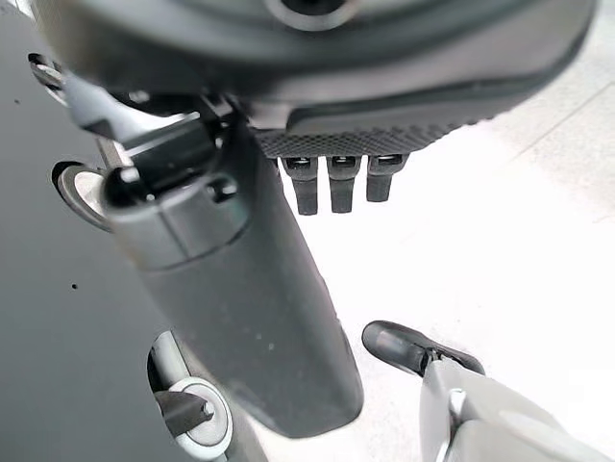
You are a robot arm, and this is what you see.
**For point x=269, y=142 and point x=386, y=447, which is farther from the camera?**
point x=386, y=447

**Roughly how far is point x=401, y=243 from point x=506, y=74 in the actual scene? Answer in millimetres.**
486 mm

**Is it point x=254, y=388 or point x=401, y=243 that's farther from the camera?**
point x=401, y=243

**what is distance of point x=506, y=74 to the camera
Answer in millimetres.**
47 mm

